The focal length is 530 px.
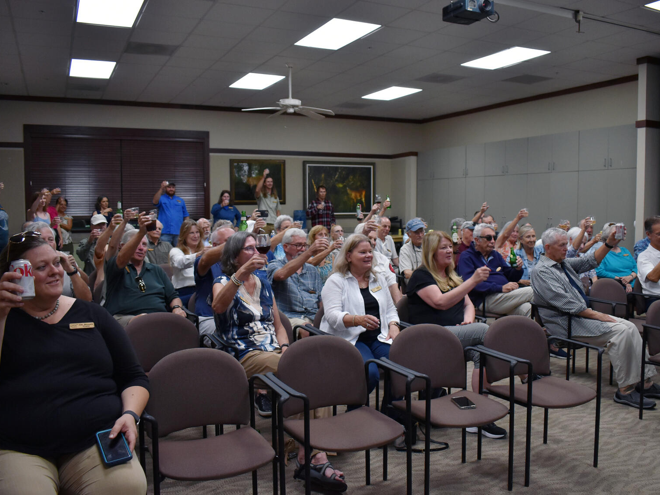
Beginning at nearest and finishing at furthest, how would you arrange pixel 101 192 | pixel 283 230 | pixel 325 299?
pixel 325 299, pixel 283 230, pixel 101 192

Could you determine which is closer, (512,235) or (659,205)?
(512,235)

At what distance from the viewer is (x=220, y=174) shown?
11.3 meters

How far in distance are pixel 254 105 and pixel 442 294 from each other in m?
8.44

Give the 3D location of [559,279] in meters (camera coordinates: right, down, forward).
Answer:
(1.76, 0.24, 4.02)

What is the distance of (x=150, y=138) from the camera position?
1064 cm

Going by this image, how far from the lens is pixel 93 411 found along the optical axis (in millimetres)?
1984

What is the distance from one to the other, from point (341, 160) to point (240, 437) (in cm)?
1056

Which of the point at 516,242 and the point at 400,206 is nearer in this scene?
the point at 516,242

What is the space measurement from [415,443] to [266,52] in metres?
5.73

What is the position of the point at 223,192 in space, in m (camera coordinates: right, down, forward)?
(-2.09, -1.08, 10.31)

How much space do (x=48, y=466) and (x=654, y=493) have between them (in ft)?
9.18

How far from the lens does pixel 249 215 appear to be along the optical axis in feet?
37.5

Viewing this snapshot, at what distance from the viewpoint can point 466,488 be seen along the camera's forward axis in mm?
2706

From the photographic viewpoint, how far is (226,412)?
7.97 ft

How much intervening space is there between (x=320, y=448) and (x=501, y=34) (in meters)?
5.85

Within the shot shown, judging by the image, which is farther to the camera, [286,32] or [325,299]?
[286,32]

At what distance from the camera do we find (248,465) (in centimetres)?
211

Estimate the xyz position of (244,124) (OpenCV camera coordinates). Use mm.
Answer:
(-1854, -2676, 11466)

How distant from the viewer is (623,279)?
5877 millimetres

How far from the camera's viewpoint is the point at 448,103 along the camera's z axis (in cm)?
1088

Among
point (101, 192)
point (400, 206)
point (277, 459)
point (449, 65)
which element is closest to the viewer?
point (277, 459)

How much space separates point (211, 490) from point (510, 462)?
1.53 metres
